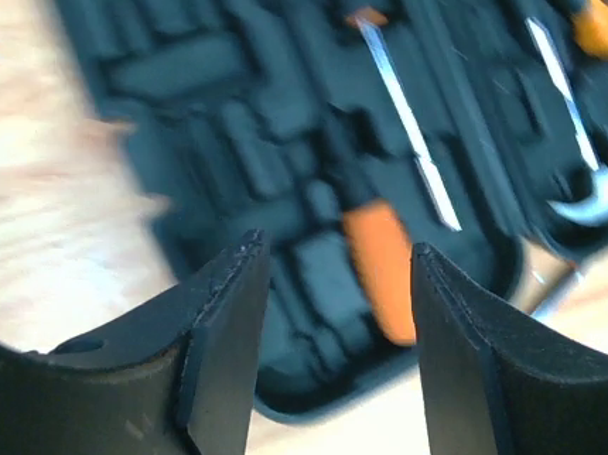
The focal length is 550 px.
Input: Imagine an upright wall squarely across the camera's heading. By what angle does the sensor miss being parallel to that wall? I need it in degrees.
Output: 77 deg
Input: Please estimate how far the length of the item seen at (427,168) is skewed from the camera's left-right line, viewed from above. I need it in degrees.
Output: 65 deg
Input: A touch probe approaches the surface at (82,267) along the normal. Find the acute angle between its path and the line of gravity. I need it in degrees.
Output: 0 deg
